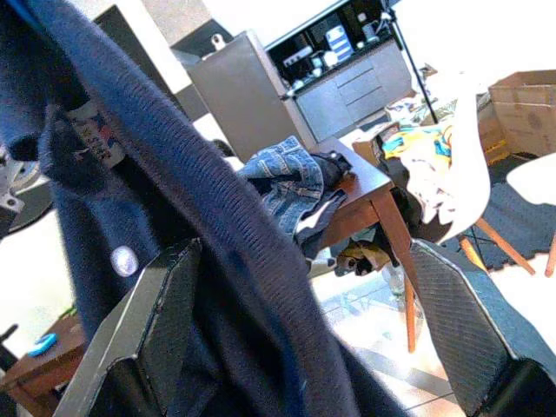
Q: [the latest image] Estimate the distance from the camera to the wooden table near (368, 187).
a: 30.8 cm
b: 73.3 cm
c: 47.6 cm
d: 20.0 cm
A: b: 73.3 cm
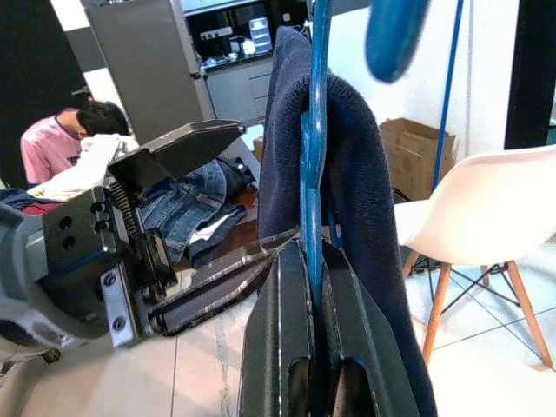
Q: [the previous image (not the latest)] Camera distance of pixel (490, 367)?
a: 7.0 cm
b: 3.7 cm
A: a: 7.0 cm
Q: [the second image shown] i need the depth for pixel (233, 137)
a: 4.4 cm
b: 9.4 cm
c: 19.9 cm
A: c: 19.9 cm
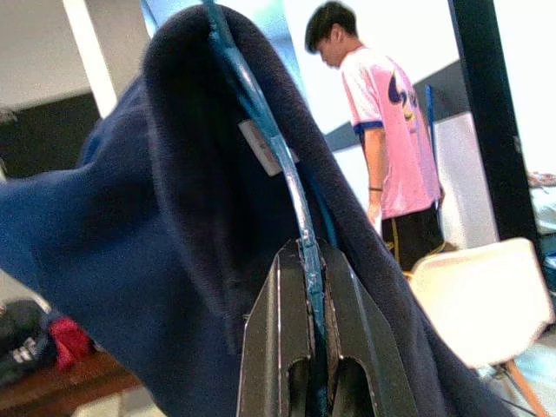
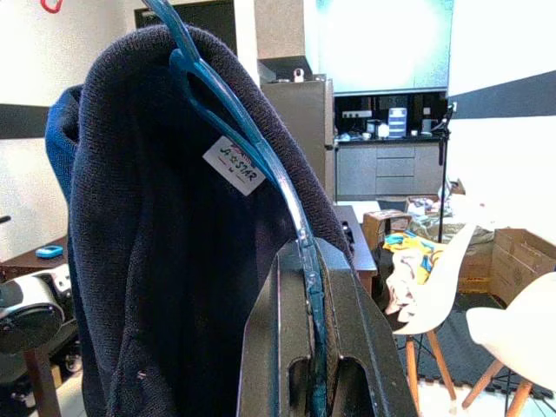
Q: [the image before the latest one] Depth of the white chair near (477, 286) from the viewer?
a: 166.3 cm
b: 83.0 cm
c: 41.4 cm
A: b: 83.0 cm
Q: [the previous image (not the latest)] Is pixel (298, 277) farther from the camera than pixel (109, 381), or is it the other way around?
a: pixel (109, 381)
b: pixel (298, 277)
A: a: pixel (109, 381)
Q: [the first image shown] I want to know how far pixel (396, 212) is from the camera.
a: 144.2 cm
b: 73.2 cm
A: b: 73.2 cm
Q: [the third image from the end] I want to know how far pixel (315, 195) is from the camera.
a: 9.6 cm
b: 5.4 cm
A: a: 9.6 cm
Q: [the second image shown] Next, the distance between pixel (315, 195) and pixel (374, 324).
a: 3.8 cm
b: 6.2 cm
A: a: 3.8 cm
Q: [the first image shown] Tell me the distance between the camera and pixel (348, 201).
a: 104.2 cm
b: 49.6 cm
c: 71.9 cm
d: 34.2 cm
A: c: 71.9 cm
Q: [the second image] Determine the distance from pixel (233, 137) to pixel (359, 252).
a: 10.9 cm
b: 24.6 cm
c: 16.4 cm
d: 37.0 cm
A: a: 10.9 cm
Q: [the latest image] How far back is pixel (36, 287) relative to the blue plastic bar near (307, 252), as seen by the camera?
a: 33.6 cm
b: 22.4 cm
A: a: 33.6 cm
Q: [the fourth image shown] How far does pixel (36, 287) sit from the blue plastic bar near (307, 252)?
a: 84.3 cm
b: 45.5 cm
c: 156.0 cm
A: b: 45.5 cm
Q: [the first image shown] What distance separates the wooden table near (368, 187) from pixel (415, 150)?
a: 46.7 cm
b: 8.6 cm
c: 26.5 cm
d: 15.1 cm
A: c: 26.5 cm
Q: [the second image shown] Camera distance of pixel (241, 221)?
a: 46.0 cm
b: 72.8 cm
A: b: 72.8 cm
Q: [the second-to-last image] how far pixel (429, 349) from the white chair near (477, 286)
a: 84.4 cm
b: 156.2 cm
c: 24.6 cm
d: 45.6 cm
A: a: 84.4 cm
